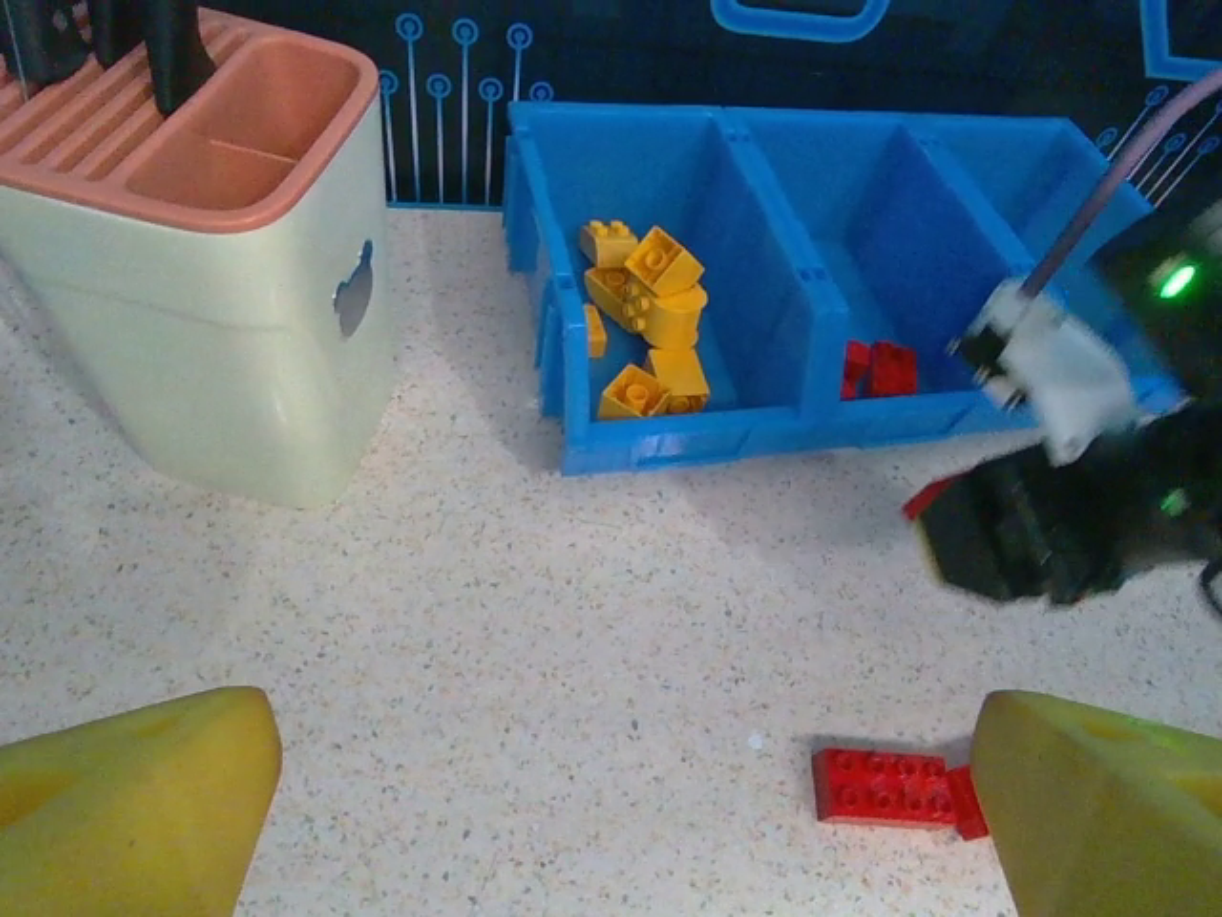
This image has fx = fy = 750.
<question>Please report the distance between the lens and the flat red brick at (883, 786). Roughly is fine.</question>
<answer>Maybe 36 centimetres.</answer>
<question>gripper aperture needed for the flat red brick at (883, 786)? Roughly is fine.</question>
<answer>roughly 3 centimetres</answer>
<question>I'd like the real length of the flat red brick at (883, 786), please. Roughly is fine.</question>
<answer>Best guess, 7 centimetres.</answer>
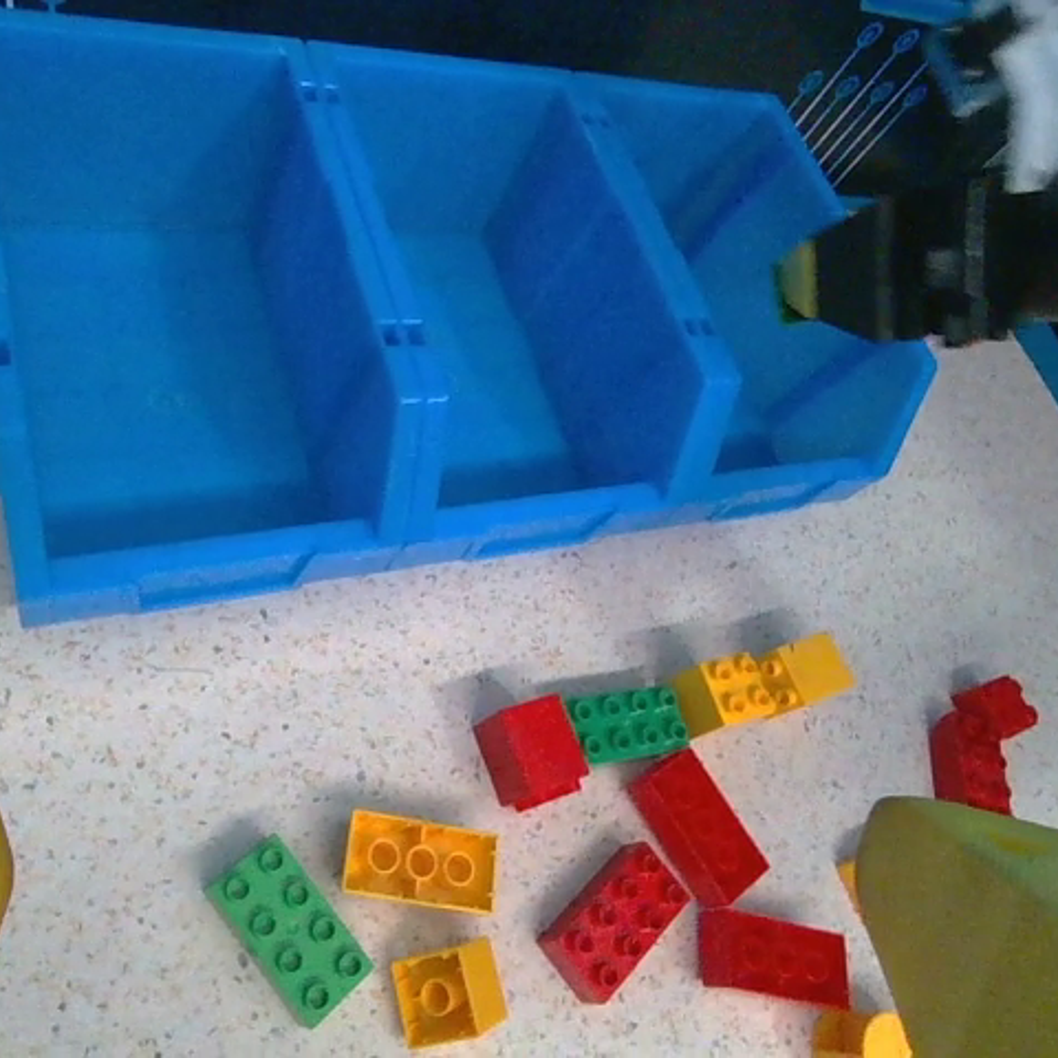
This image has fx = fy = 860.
<question>Please report the distance between the lens and the green brick at (289, 929). Roughly is fine.</question>
<answer>Maybe 32 centimetres.</answer>
<question>gripper aperture needed for the green brick at (289, 929)? Roughly is fine.</question>
<answer>roughly 3 centimetres</answer>
<question>I'd like the real length of the green brick at (289, 929), please. Roughly is fine.</question>
<answer>Best guess, 6 centimetres.</answer>
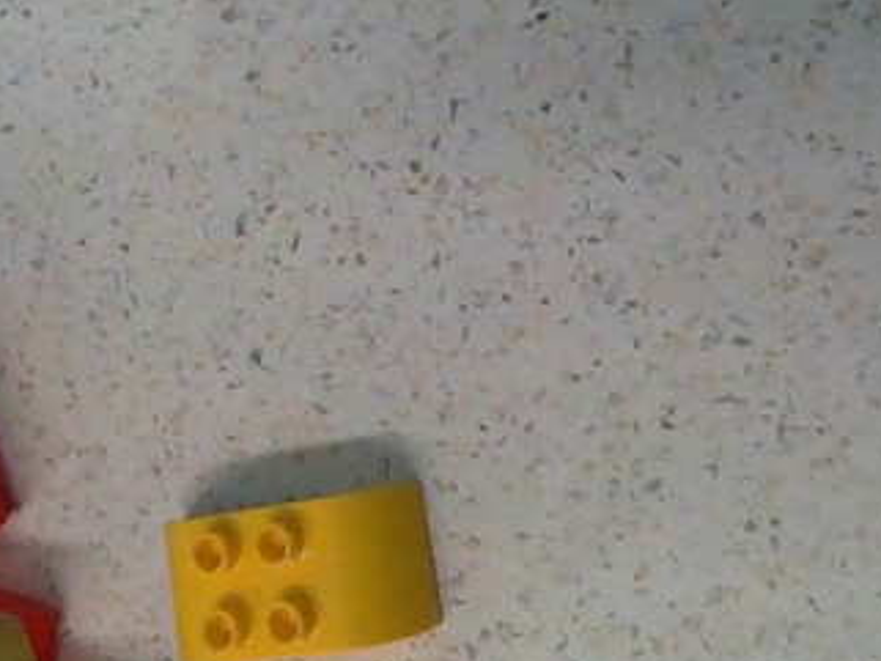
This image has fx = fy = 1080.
<question>Please report the distance between the lens and the stray yellow brick at (300, 574). Roughly is fine.</question>
<answer>Maybe 22 centimetres.</answer>
<question>gripper aperture needed for the stray yellow brick at (300, 574)? Roughly is fine.</question>
<answer>roughly 3 centimetres</answer>
<question>I'd like the real length of the stray yellow brick at (300, 574), please. Roughly is fine.</question>
<answer>Best guess, 6 centimetres.</answer>
